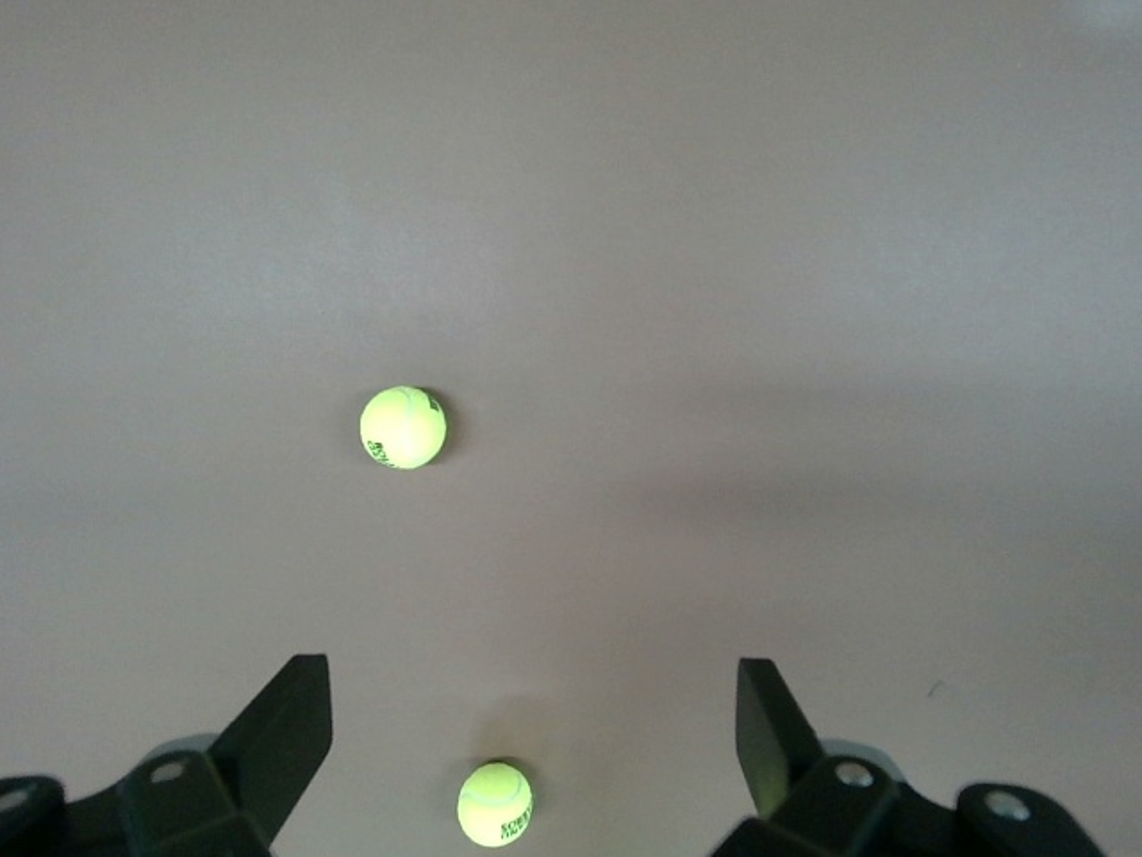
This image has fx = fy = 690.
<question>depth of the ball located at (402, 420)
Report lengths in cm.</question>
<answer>54.8</answer>
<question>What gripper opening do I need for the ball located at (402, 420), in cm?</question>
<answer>6.6</answer>
